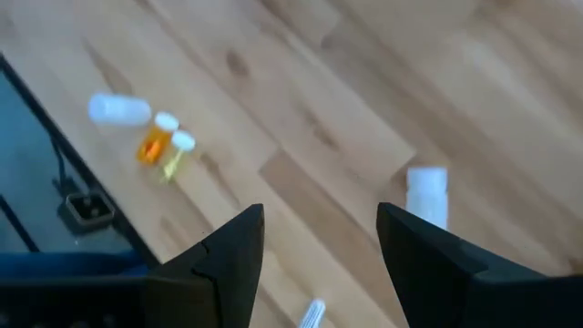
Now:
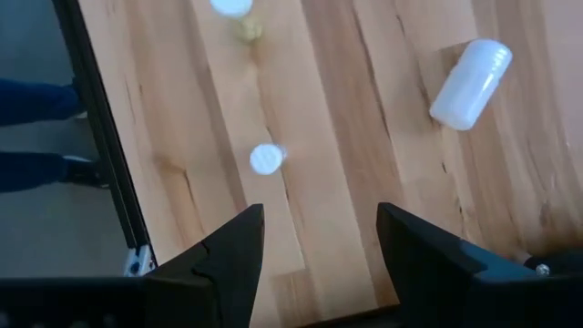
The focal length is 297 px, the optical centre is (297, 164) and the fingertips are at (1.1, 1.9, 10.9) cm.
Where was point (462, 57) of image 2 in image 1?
[409, 184]
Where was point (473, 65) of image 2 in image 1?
[420, 187]
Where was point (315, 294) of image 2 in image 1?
out of view
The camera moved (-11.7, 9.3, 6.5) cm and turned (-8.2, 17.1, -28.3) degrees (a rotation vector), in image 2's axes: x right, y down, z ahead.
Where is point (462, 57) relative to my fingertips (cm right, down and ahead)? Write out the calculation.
Same point in image 1: (409, 184)
Lens distortion: small
Corrected for the turn = (409, 184) rotated by (8.2, -17.1, 28.3) degrees = (307, 170)
Shift in x = 307 − 462 = -155 px
Pixels from centre = 307 − 297 = 10 px
Depth = (focal length × move right − pixels from centre × move ahead) / shift = (297 × (-11.7) − 10 × 6.5) / (-155) = (-3474.9 − 65) / (-155) = -3539.9 / (-155) = 22.8 cm
Right of the camera ≈ 12.8 cm
Down from the camera ≈ -8.3 cm
Offset = (right, down, depth) − fingertips = (12.8, -8.3, 22.8) − (1.1, 1.9, 10.9) = (11.7, -10.2, 11.9) cm
Is that point where the fingertips would close? no
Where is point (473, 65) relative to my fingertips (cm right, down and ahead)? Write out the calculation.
Same point in image 1: (420, 187)
Lens distortion: small
Corrected for the turn = (420, 187) rotated by (8.2, -17.1, 28.3) degrees = (314, 176)
Shift in x = 314 − 473 = -159 px
Pixels from centre = 314 − 297 = 17 px
Depth = (focal length × move right − pixels from centre × move ahead) / shift = (297 × (-11.7) − 17 × 6.5) / (-159) = (-3474.9 − 110.5) / (-159) = -3585.4 / (-159) = 22.5 cm
Right of the camera = (x − centre x) × depth / focal length = (473 − 297) × 22.5 / 297 = 13.3 cm
Down from the camera = (y − centre y) × depth / focal length = (65 − 164) × 22.5 / 297 = -7.5 cm
Offset = (right, down, depth) − fingertips = (13.3, -7.5, 22.5) − (1.1, 1.9, 10.9) = (12.2, -9.4, 11.6) cm
Is that point where the fingertips would close? no
